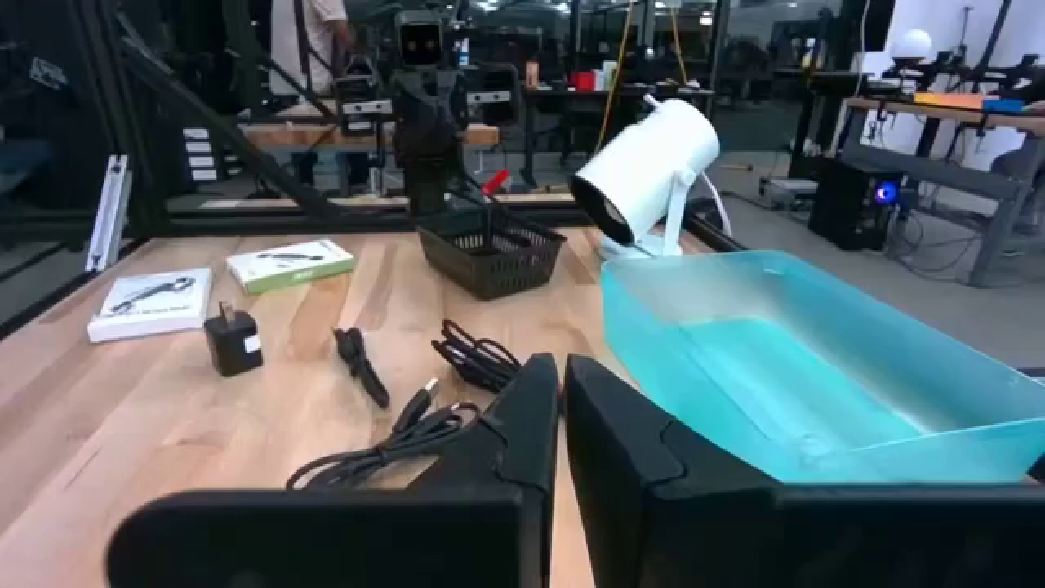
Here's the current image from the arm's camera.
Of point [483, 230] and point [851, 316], point [483, 230] is lower.
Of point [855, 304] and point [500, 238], point [855, 304] is higher.
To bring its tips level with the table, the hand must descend 17.5 centimeters.
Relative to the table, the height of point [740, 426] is 5.4 centimeters.
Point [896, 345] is 3.9 centimeters above the table.
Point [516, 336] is 0.0 centimeters above the table.
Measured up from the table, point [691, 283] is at 3.9 centimeters.
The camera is 23.8 centimeters above the table.
